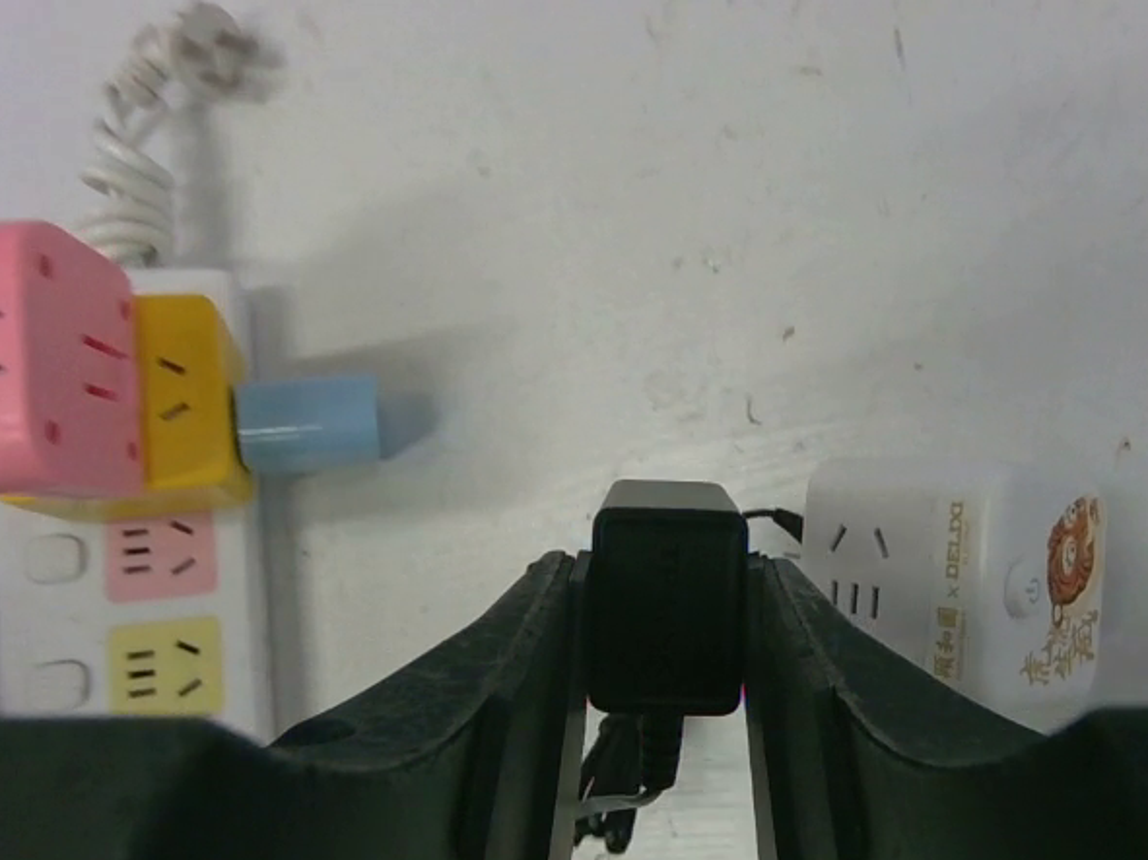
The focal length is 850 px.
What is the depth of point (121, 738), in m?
0.03
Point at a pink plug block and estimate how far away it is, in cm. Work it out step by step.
Location: (37, 296)
Edge pixels: (37, 223), (46, 494)
Size in pixels = sqrt((46 - 37)^2 + (494 - 223)^2) = 271 px
True size ≈ 6.3 cm
Distance from the camera = focal length * true size / size in pixels = 850 * 6.3 / 271 = 19.8 cm
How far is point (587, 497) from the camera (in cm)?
29.2
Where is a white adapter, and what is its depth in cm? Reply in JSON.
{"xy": [952, 548], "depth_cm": 21.6}
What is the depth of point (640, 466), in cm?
28.7
